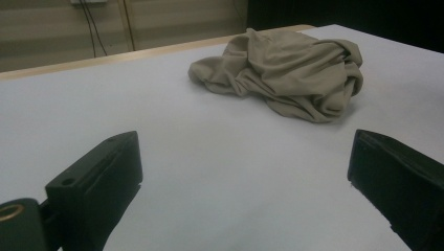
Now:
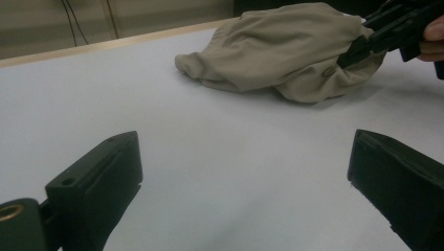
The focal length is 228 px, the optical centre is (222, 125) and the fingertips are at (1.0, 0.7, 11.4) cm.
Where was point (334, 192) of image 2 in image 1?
[337, 197]
